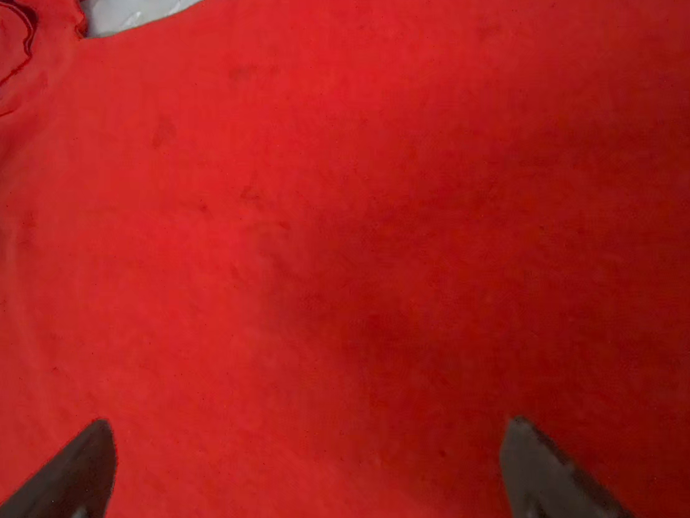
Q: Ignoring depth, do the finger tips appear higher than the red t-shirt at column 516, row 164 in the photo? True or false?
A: False.
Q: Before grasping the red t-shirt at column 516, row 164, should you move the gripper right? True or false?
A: True.
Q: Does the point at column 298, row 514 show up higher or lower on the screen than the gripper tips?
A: Lower.
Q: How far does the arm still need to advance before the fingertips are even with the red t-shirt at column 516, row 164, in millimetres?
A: Approximately 42 millimetres.
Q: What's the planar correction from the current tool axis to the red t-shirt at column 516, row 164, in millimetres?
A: 56 millimetres right; 45 millimetres up.
